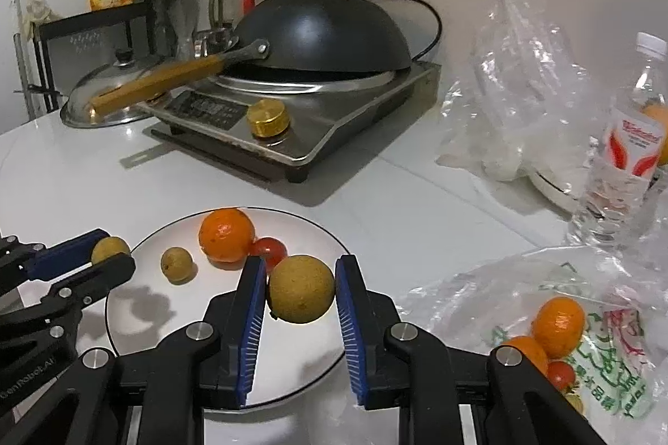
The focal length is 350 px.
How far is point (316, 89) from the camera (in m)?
0.409
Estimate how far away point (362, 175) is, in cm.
40.4
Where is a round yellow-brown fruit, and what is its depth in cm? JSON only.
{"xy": [303, 287], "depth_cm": 11.1}
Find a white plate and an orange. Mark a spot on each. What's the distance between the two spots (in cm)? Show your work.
White plate: pixel (149, 307), depth: about 22.8 cm
Orange: pixel (227, 231), depth: about 25.3 cm
Gap in the image plane: about 8.1 cm
Depth gap = 25.3 - 22.8 = 2.5 cm
Total distance = sqrt(gap in the image plane^2 + depth gap^2) = sqrt(8.1^2 + 2.5^2) = 8.5 cm
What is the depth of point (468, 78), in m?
0.358
